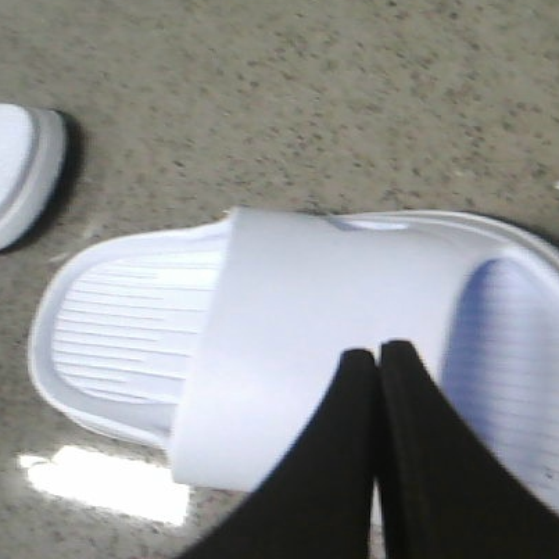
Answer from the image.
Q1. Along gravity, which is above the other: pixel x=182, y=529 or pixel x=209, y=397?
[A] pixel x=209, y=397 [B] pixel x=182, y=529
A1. A

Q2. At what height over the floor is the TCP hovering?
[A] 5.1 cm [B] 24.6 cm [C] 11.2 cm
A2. C

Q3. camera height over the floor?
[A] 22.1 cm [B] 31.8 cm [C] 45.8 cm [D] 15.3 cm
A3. A

